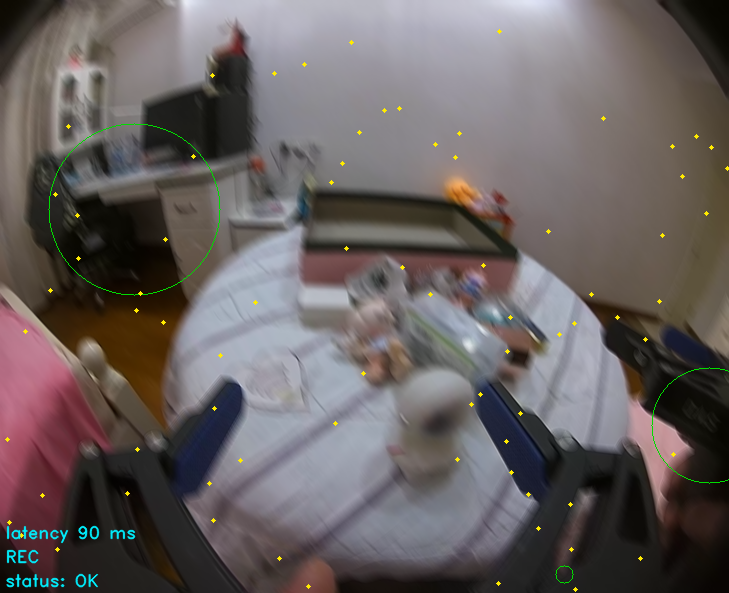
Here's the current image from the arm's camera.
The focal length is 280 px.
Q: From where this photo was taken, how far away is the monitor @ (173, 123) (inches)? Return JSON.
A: {"estimate_in": 45}
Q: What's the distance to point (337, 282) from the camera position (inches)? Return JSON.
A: {"estimate_in": 13}
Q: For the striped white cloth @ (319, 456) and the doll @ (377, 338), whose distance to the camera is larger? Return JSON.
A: {"estimate": "doll"}
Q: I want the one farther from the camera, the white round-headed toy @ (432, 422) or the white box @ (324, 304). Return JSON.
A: {"estimate": "white box"}
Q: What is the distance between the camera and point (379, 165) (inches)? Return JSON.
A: {"estimate_in": 55}
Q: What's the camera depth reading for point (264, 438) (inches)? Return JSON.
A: {"estimate_in": 7}
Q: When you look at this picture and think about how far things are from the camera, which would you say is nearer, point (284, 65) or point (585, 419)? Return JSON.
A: {"estimate": "point (585, 419)"}
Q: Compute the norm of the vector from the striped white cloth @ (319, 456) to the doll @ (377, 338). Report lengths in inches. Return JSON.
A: {"estimate_in": 4}
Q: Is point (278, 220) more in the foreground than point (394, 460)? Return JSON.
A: {"estimate": false}
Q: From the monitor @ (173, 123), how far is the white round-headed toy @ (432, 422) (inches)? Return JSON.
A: {"estimate_in": 74}
